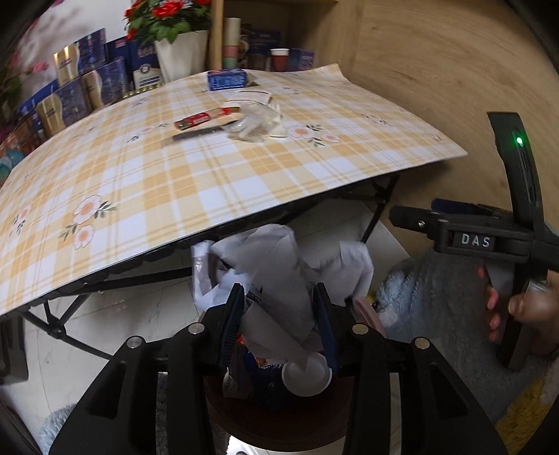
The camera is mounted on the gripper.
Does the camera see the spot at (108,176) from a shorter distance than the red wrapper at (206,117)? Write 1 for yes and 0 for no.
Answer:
1
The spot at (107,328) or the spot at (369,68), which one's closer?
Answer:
the spot at (107,328)
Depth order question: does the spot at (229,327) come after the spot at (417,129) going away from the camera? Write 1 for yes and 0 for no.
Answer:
0
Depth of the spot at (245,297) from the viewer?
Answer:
~108 millimetres
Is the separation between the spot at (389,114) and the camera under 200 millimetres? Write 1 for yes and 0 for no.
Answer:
0
